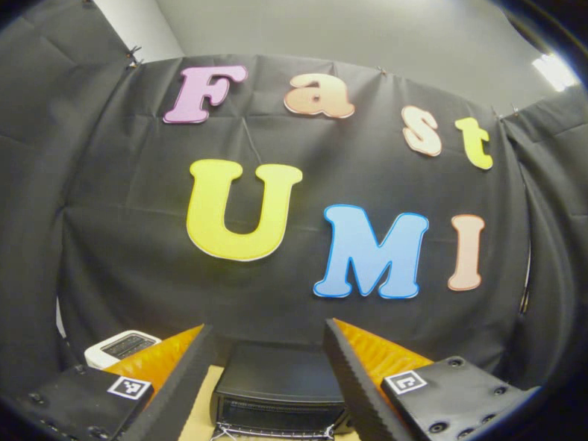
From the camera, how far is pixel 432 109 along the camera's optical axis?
2.602 feet

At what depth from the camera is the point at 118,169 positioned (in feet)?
2.191

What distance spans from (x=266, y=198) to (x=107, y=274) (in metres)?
0.638

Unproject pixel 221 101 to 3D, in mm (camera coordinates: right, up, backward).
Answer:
(-252, 504, -750)

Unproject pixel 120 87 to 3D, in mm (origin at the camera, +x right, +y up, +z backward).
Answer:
(-752, 700, -702)

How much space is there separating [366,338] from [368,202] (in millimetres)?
655

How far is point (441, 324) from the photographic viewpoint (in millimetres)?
676

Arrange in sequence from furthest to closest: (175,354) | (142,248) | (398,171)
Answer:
(398,171), (142,248), (175,354)

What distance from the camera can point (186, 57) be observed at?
77.3 cm

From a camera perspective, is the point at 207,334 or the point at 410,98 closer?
the point at 207,334

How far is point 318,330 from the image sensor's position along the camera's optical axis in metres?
0.664

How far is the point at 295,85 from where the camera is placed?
2.542 feet

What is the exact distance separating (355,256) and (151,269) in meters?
0.639

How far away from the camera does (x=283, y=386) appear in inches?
14.98

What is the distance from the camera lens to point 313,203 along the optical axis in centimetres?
71.6

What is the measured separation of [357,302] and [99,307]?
0.919 metres

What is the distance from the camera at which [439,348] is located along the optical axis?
66.4 cm

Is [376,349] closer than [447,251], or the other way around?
[376,349]

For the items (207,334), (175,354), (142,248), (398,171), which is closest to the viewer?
(175,354)

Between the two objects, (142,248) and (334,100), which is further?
(334,100)

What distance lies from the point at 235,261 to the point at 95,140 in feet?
2.588

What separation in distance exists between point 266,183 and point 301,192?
0.110 meters

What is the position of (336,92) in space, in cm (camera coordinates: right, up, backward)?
(17.6, 54.5, -77.4)
